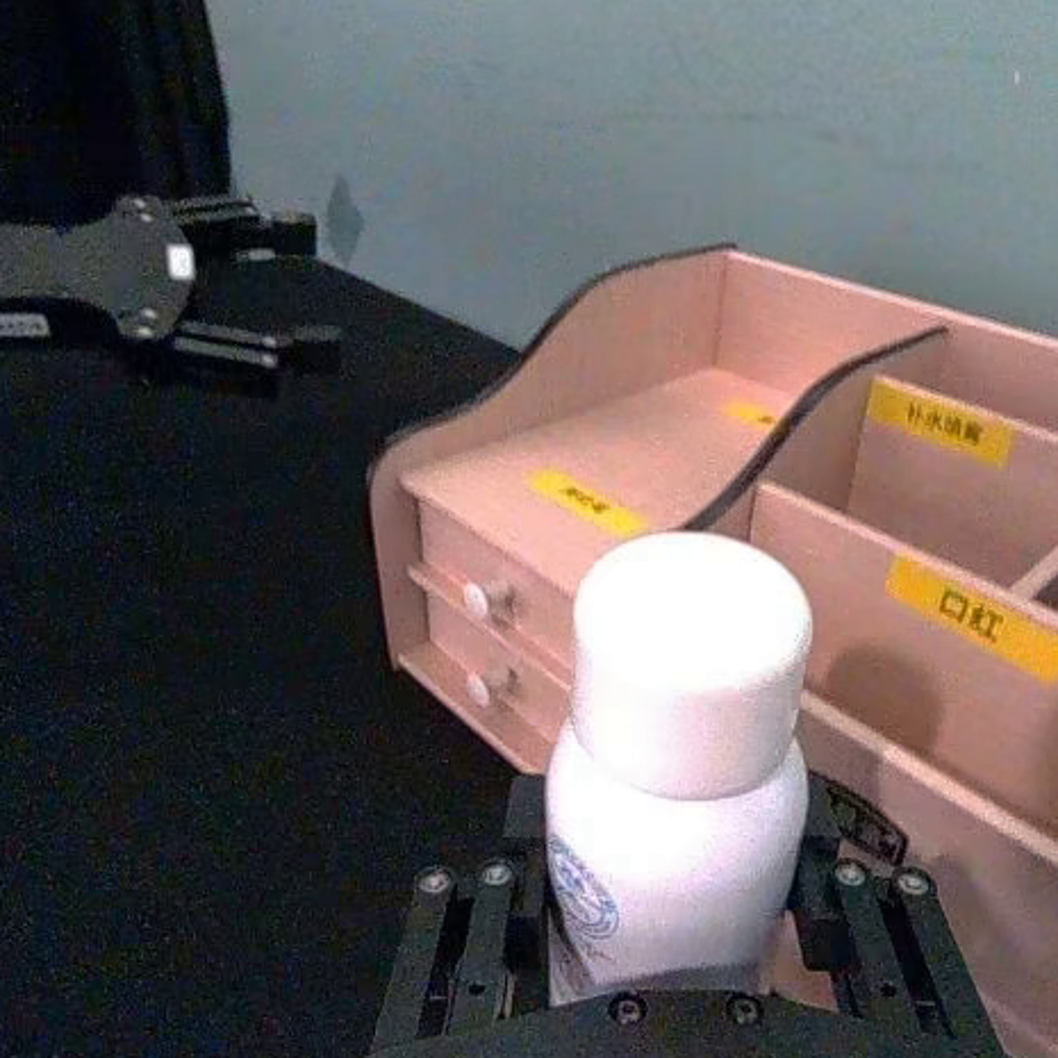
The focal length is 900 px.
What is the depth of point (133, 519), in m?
0.432
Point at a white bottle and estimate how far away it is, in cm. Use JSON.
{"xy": [679, 774], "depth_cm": 12.1}
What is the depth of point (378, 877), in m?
0.269
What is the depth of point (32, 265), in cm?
32.3
